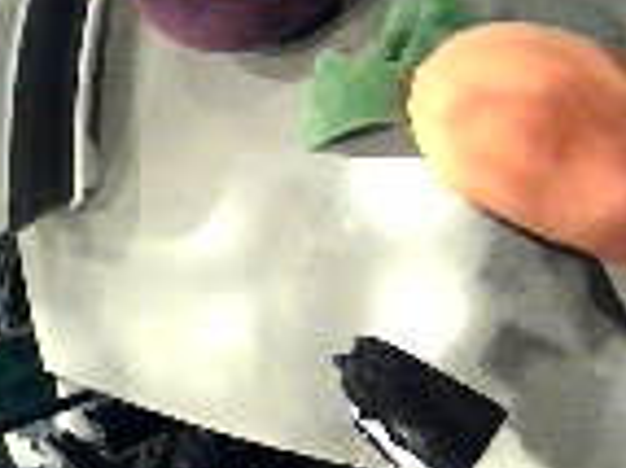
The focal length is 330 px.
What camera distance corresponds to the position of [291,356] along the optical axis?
17.2 centimetres

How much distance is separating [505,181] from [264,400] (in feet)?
0.568

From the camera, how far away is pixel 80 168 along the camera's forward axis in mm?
256

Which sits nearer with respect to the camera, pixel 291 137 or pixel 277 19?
pixel 277 19

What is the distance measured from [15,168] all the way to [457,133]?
0.924 ft

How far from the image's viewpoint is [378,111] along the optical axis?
0.389ft

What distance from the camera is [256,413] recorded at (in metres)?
0.186

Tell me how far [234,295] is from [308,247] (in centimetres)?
6.1

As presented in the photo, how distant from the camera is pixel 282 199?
17.4 cm

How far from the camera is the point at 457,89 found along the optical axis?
8.0 centimetres

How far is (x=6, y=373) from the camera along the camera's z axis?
1.247 m

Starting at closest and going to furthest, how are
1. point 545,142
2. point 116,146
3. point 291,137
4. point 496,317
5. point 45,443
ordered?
point 545,142 → point 496,317 → point 291,137 → point 116,146 → point 45,443

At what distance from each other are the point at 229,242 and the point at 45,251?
0.395 m

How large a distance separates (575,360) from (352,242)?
0.353ft

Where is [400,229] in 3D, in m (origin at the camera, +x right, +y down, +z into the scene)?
(0.038, -0.003, 0.143)

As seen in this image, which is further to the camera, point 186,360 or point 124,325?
point 124,325

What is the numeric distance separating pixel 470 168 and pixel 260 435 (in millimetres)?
194

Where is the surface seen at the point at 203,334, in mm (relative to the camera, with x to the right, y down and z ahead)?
(-75, 67, 210)

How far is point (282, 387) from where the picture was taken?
17.5 centimetres

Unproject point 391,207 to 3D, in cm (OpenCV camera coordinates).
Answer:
(3.4, -1.2, 14.5)

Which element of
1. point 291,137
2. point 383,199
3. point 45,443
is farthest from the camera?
point 45,443

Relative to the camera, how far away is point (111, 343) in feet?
0.954

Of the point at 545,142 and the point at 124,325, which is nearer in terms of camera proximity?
the point at 545,142
